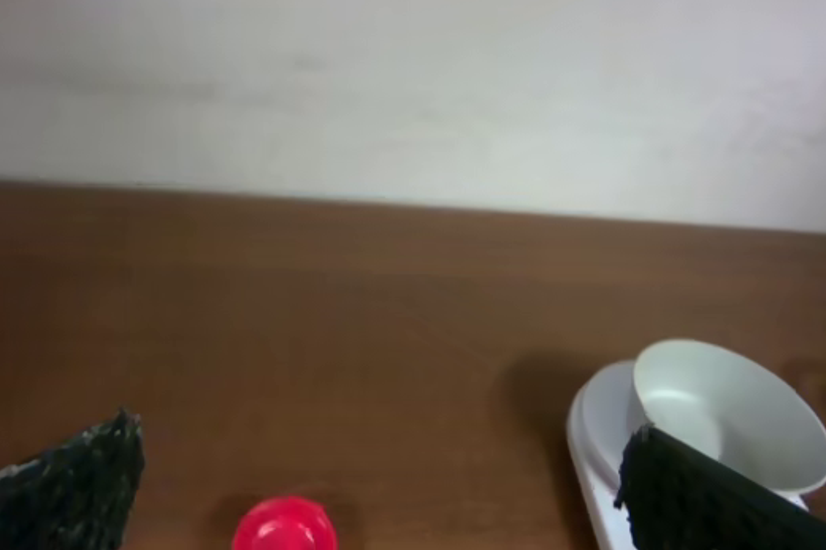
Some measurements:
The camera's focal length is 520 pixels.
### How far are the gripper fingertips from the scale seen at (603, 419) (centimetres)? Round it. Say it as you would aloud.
thirty-three centimetres

